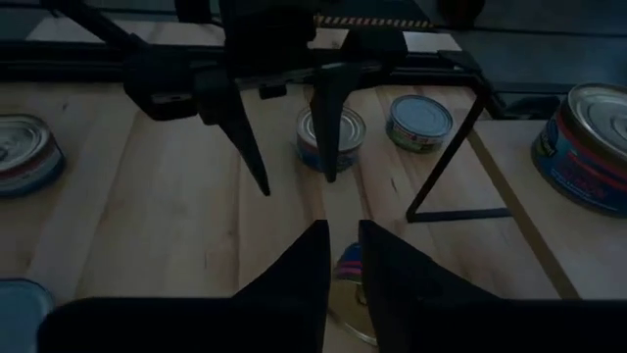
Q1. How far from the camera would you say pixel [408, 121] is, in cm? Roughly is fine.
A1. 42 cm

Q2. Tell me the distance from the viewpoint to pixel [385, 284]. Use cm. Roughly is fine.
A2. 8 cm

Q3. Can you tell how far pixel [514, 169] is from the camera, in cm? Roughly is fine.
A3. 22 cm

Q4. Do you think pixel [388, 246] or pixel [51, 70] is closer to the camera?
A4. pixel [388, 246]

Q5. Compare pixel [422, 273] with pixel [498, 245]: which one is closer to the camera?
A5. pixel [422, 273]

